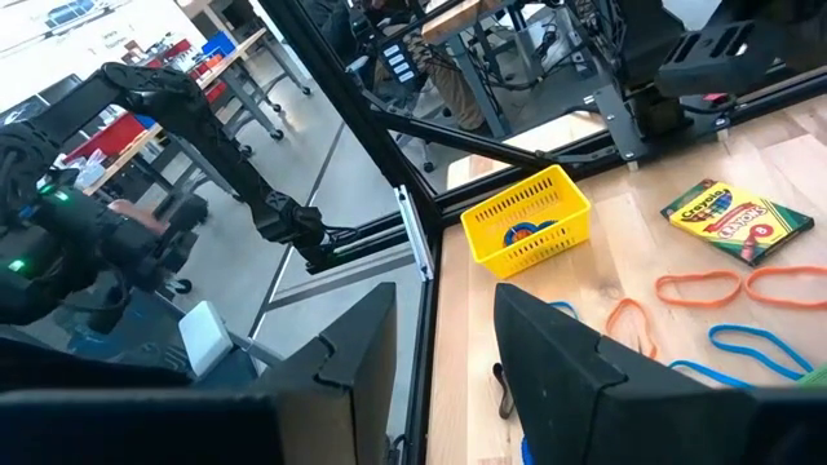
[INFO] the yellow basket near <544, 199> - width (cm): 15.6
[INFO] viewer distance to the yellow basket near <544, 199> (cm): 59.4
